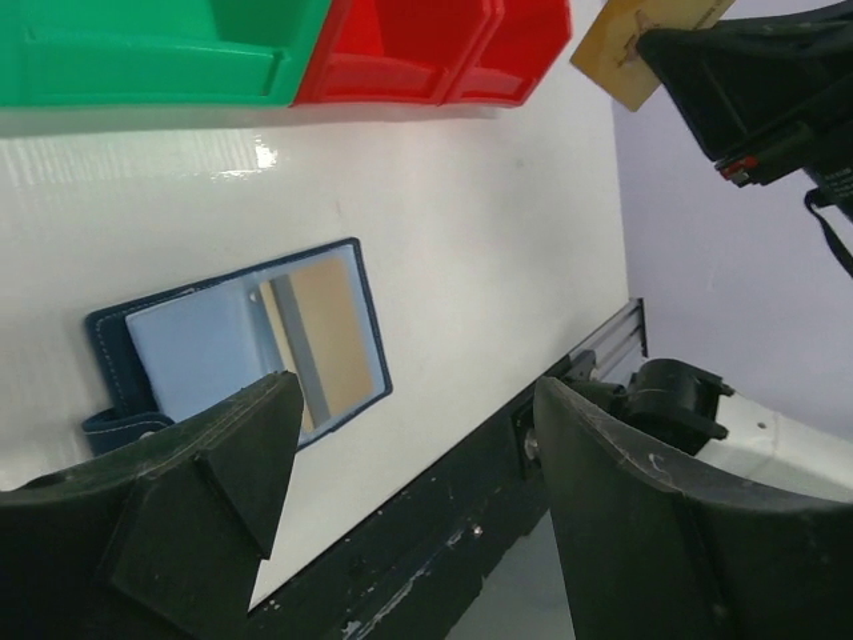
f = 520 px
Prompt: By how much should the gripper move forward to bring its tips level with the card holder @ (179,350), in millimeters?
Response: 51 mm

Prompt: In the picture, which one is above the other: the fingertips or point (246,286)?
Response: point (246,286)

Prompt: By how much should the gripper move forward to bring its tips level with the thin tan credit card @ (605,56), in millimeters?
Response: 236 mm

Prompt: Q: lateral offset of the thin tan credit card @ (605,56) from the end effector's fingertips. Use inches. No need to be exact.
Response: right 4 in

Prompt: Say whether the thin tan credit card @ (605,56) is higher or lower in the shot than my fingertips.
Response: higher

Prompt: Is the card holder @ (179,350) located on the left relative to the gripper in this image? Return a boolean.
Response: true

